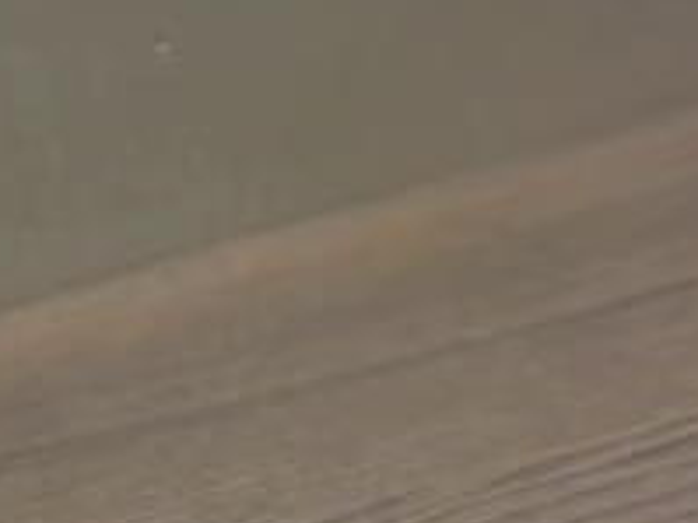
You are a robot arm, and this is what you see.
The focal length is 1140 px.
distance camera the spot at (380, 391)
46.8 cm.
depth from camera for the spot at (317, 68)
60.4 cm.
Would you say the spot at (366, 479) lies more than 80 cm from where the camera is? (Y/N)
N.
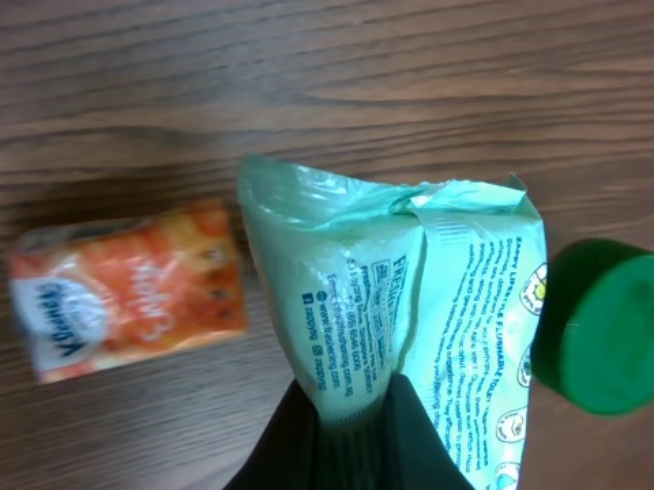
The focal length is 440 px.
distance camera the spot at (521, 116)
22.1 cm.
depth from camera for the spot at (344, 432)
7.2 cm.
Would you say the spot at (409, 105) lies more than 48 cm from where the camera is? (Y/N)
N.
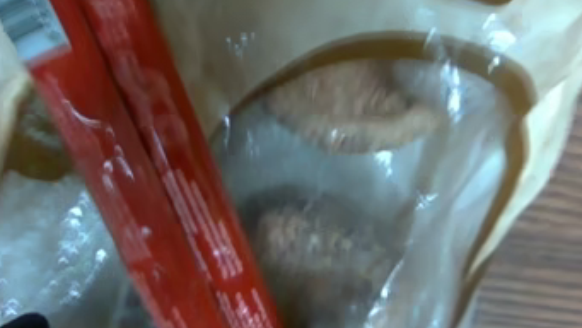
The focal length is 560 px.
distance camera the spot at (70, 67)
10.3 cm.
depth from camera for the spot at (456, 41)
10.0 cm.
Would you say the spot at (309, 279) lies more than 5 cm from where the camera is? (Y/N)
Y.
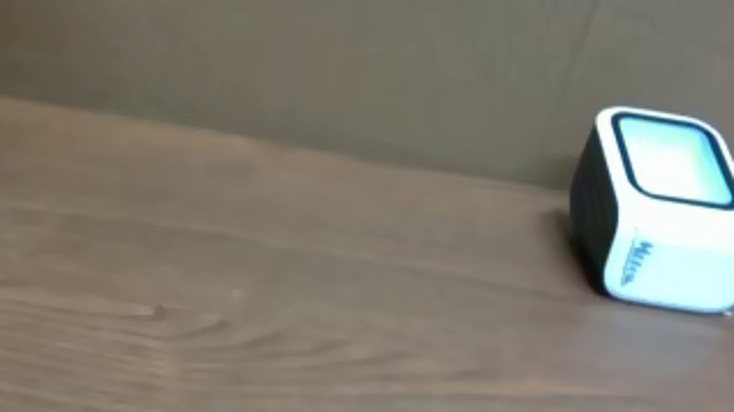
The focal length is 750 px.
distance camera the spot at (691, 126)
54.8 cm.
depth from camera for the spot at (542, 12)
58.6 cm.
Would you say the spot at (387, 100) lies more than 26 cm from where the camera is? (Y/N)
Y.
